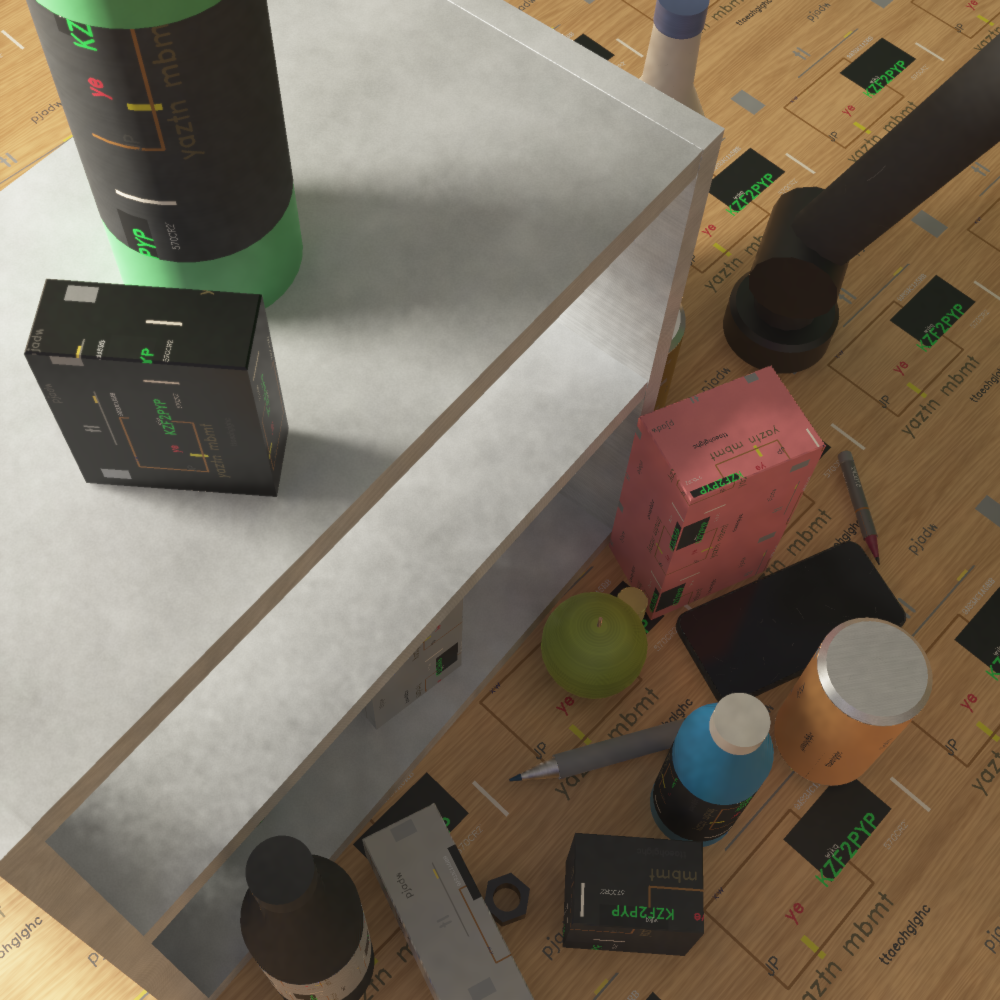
Q: ok so the point at <825, 245> and the can at <852, 700>, which one is further away from the camera in this shot
A: That would be the point at <825, 245>.
Q: Give the depth of the box at <633, 894> relative to the camera. In millimetres, please.
A: About 732mm from the camera.
Q: Depth reading at the bottle at <713, 769> in millimetres?
A: It's roughly 711mm from the lens.
Q: Depth-wise, which is further back, the point at <920, 640> or the point at <297, 170>?
A: The point at <920, 640>.
Q: how far away is the point at <286, 19> from the camera in this shot
In millimetres, please.
A: Approximately 616mm.
Q: Range to the point at <358, 438> in millimetres?
A: Somewhere near 506mm.
